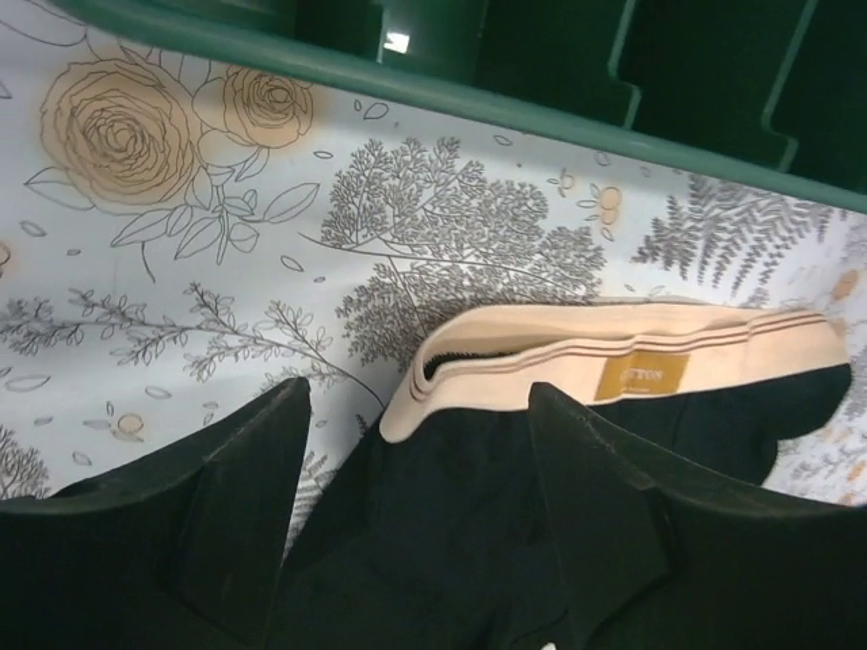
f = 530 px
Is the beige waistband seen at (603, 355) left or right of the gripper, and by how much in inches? right 3.4
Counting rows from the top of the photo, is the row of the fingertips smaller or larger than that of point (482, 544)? smaller
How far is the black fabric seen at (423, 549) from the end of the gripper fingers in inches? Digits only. 5.4
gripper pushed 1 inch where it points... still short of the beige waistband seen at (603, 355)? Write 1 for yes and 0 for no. 1
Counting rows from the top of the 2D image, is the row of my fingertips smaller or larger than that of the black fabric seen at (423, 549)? smaller
